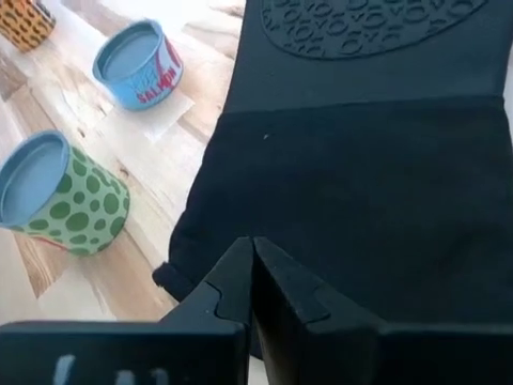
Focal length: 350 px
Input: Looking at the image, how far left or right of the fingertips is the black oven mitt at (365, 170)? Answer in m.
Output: Right 0.057 m
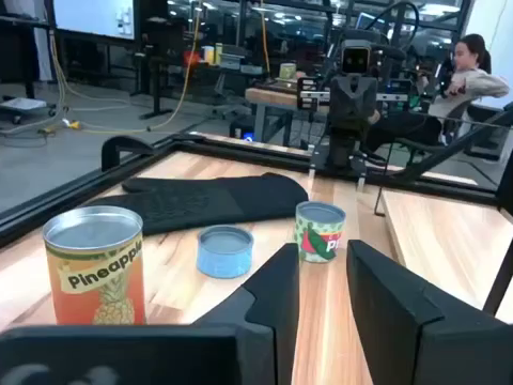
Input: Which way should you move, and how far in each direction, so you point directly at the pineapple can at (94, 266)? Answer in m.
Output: Left 0.146 m and down 0.072 m
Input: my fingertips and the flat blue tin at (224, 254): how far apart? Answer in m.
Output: About 0.280 m
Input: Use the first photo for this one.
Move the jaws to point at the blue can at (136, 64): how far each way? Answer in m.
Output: Left 0.077 m and up 0.056 m
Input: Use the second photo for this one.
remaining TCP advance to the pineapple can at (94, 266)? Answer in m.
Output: About 0.111 m
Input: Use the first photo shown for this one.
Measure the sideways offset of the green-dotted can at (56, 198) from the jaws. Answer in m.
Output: Left 0.100 m
